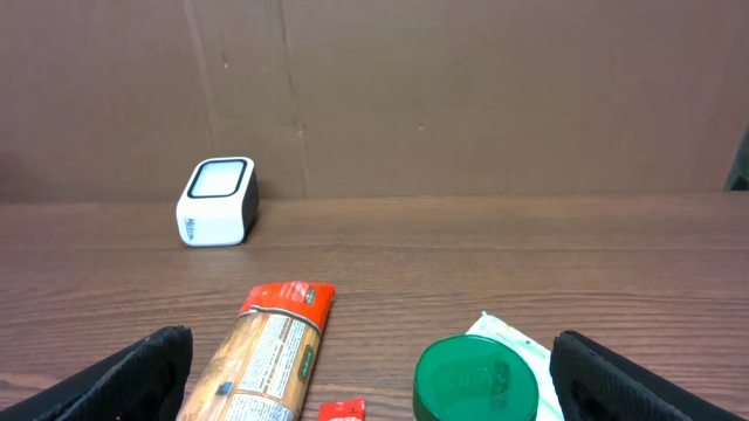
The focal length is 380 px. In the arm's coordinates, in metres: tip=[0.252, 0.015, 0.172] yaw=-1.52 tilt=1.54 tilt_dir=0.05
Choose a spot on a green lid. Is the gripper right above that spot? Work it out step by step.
Green lid: pixel (474, 379)
Spot straight below the gripper: below the image
Gap right in the image ≈ 0.050 m
Gap up in the image ≈ 0.069 m
Image right, in the arm's axes = (cos(yaw), sin(yaw)) = (cos(-1.52), sin(-1.52)) = (0.051, -0.999)
Image up, in the arm's axes = (-sin(yaw), cos(yaw)) = (0.999, 0.051)
Move = gap right × image right + gap up × image up = 0.050 × (0.051, -0.999) + 0.069 × (0.999, 0.051) = (0.071, -0.046) m
Target = tip + move = (0.252, 0.015) + (0.071, -0.046) = (0.323, -0.031) m
Distance to move = √(0.071² + (-0.046)²) = 0.085 m
Lined up (within 0.02 m)? 0.085 ≥ 0.02, so no
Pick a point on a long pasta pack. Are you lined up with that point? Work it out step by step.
Long pasta pack: pixel (251, 390)
Spot straight below the gripper: below the image
Gap right in the image ≈ -0.091 m
Gap up in the image ≈ 0.109 m
Image right, in the arm's axes = (cos(yaw), sin(yaw)) = (cos(-1.52), sin(-1.52)) = (0.051, -0.999)
Image up, in the arm's axes = (-sin(yaw), cos(yaw)) = (0.999, 0.051)
Move = gap right × image right + gap up × image up = -0.091 × (0.051, -0.999) + 0.109 × (0.999, 0.051) = (0.104, 0.096) m
Target = tip + move = (0.252, 0.015) + (0.104, 0.096) = (0.356, 0.111) m
Distance to move = √(0.104² + 0.096²) = 0.142 m
Lined up (within 0.02 m)? 0.142 ≥ 0.02, so no
